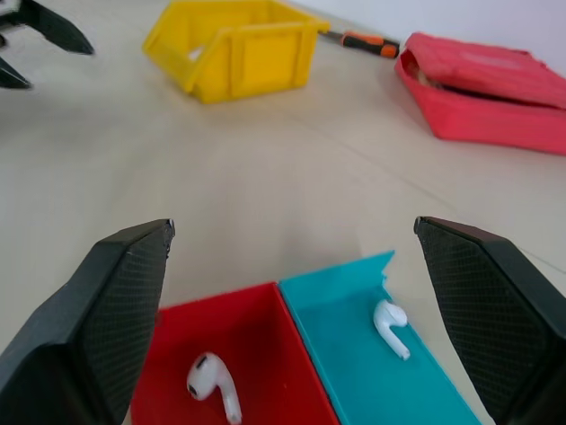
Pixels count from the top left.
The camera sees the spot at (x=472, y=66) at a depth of 427 mm.
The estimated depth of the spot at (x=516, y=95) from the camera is 404 mm.
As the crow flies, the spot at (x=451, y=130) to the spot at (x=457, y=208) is 147 mm.
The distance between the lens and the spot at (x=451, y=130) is 426 mm.
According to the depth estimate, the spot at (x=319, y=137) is 395 mm from the camera.
